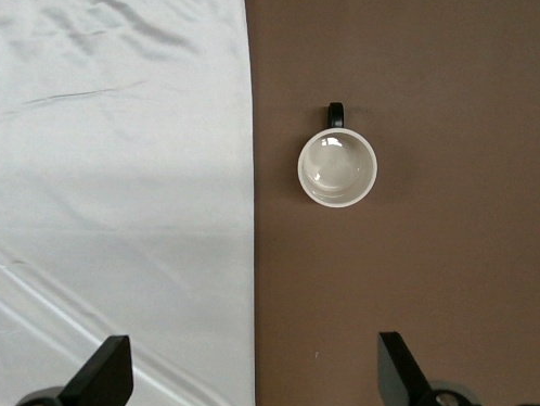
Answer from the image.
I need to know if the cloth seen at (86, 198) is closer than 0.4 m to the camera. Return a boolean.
False

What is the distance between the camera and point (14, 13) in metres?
0.573

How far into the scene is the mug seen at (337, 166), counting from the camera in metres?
0.578

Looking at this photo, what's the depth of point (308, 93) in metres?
0.564

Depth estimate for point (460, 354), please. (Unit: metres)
0.616

